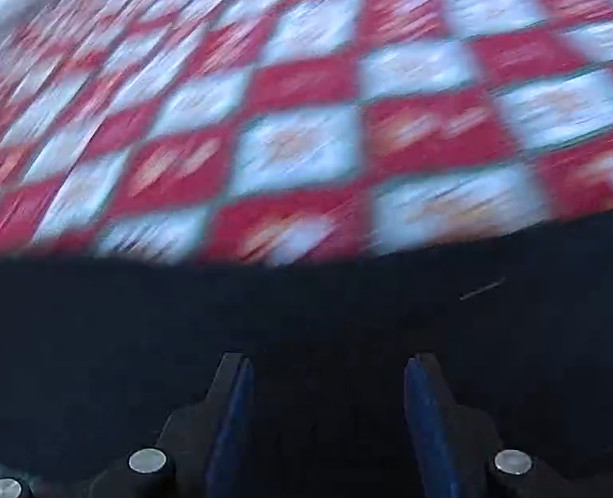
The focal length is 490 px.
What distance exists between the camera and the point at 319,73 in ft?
1.344

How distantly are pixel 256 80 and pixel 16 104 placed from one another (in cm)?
44.1

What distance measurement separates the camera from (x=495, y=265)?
213mm

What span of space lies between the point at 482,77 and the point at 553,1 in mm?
191

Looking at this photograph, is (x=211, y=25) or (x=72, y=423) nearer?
(x=72, y=423)

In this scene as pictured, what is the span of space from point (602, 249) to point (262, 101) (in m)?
0.296

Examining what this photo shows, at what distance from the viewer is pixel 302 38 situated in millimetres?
477

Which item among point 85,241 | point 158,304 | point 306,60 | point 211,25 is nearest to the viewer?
point 158,304

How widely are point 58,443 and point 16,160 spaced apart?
380mm

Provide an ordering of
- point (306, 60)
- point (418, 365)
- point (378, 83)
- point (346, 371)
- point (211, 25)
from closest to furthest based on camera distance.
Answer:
point (418, 365) → point (346, 371) → point (378, 83) → point (306, 60) → point (211, 25)

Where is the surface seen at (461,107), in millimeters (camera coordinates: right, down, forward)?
(109, -100, 325)

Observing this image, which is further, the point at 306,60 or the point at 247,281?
the point at 306,60

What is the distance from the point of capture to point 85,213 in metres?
0.360

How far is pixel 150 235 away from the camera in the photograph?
313mm

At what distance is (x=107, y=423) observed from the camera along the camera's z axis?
0.755ft

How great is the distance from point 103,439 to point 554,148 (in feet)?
0.982

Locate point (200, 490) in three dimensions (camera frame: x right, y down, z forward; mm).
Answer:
(-18, 40, 73)

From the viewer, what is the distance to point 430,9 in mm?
464

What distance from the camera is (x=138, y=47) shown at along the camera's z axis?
627 millimetres

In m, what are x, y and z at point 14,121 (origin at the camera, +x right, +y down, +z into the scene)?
(-0.406, -0.174, 0.578)

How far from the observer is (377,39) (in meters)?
0.440

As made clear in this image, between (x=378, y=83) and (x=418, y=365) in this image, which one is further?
(x=378, y=83)

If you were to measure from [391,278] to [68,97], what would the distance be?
0.535 meters
